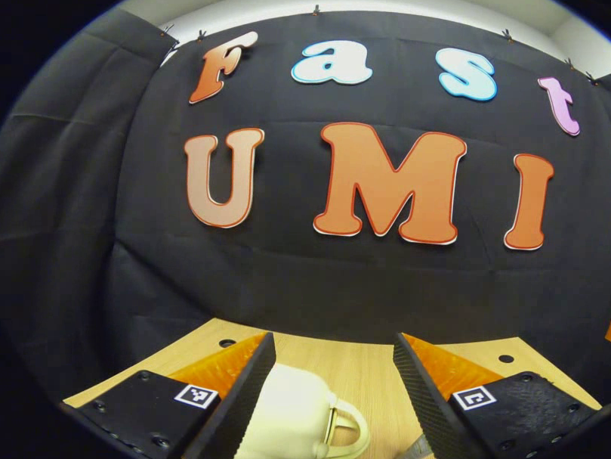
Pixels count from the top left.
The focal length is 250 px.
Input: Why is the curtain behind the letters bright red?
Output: The curtain behind the letters is actually black, not red.
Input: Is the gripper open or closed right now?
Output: It's open.
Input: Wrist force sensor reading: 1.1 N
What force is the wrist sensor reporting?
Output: 1.1 N
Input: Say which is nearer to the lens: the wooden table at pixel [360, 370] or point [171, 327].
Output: the wooden table at pixel [360, 370]
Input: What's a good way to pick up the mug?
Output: Grip it gently by its handle.
